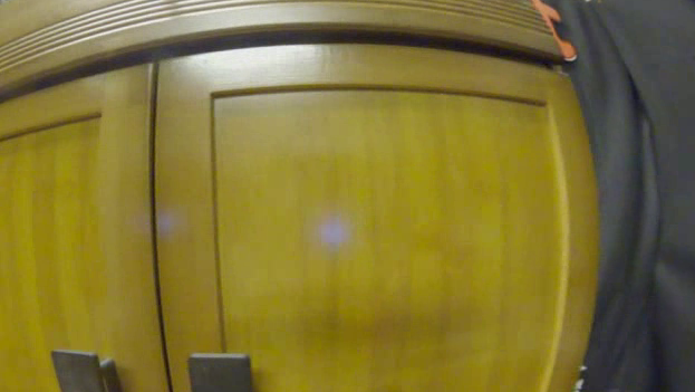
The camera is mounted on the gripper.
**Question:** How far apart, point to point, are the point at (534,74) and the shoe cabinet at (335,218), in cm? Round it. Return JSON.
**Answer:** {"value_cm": 19}

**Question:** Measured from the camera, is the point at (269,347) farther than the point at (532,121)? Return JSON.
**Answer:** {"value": false}

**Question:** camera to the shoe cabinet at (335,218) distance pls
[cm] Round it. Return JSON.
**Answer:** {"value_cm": 19}

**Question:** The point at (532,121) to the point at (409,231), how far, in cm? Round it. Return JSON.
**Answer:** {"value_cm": 13}

